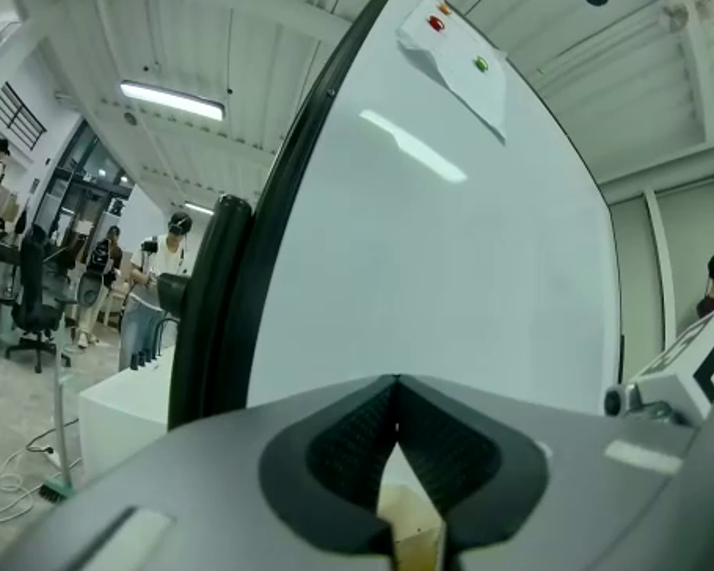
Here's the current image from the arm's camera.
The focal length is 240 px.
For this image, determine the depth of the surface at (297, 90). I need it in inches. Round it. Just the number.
62
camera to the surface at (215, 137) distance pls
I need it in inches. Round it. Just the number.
90
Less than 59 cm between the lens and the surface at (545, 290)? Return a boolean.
True
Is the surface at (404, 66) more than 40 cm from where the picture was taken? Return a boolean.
False
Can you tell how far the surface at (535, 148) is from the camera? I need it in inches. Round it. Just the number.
12
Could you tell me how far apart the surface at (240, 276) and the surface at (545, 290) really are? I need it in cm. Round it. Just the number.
36
